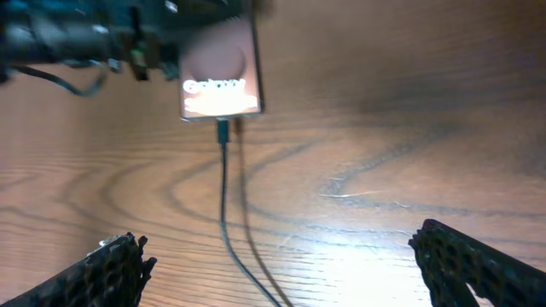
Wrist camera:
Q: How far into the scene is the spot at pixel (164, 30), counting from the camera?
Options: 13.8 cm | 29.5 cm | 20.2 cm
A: 20.2 cm
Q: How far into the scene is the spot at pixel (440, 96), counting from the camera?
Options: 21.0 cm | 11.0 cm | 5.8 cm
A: 21.0 cm
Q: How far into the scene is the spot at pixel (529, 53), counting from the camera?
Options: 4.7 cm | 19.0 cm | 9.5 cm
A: 19.0 cm
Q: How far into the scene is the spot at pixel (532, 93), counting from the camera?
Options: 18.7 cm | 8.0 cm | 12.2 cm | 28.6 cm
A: 18.7 cm
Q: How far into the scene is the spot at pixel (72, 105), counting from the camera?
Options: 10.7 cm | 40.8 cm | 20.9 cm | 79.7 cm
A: 40.8 cm
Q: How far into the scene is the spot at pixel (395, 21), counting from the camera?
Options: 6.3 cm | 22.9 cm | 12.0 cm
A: 22.9 cm
